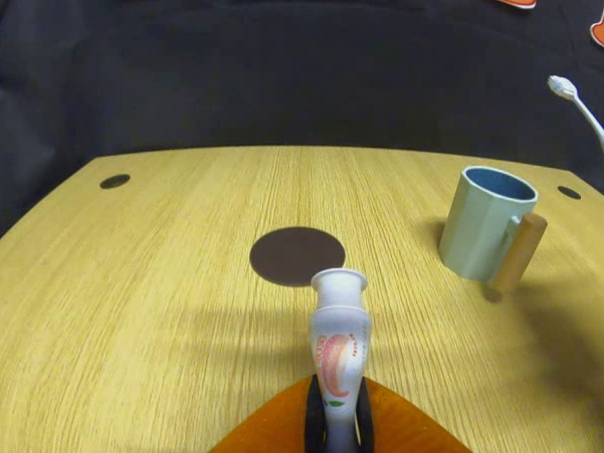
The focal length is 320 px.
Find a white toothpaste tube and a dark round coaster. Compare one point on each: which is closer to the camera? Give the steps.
White toothpaste tube: pixel (338, 319), depth: about 13.5 cm
Dark round coaster: pixel (293, 252), depth: about 32.4 cm
Comparison: 13.5 < 32.4
Closer to the camera: white toothpaste tube
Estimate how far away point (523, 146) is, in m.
0.597
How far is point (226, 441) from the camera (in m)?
0.083
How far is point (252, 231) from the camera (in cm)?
35.4
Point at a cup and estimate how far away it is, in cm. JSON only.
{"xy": [494, 227], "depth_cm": 25.9}
